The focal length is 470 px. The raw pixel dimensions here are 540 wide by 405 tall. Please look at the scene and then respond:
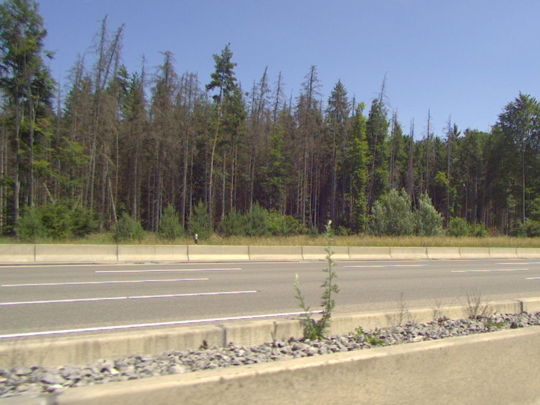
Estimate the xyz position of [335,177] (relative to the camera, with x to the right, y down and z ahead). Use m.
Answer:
(9.94, -3.62, 69.90)

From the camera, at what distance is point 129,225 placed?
42471 mm

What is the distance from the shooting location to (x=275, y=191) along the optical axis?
6294 cm

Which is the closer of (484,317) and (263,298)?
(484,317)

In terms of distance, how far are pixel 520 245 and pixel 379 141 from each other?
132 feet

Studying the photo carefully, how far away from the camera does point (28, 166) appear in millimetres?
47432

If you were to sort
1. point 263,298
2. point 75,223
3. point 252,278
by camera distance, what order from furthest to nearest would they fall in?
1. point 75,223
2. point 252,278
3. point 263,298

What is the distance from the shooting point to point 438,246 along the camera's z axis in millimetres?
33631

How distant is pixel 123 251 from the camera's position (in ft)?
75.9

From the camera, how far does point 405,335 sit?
11.6 ft

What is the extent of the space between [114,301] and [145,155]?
67362 millimetres

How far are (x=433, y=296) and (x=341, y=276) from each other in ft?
17.2

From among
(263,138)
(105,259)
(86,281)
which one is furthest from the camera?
(263,138)

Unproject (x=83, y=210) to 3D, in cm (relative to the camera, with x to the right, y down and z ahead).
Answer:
(-1749, 75, 4488)

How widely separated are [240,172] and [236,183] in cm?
196

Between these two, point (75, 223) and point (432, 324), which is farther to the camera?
point (75, 223)

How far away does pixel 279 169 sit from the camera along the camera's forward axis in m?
63.4

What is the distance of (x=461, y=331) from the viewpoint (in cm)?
372

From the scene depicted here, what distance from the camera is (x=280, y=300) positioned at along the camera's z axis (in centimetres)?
1007

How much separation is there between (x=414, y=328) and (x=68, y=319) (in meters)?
6.18

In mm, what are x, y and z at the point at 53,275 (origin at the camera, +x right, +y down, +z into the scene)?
(-6789, 2213, 14890)

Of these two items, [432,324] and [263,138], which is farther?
[263,138]

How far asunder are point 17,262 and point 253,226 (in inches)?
1121
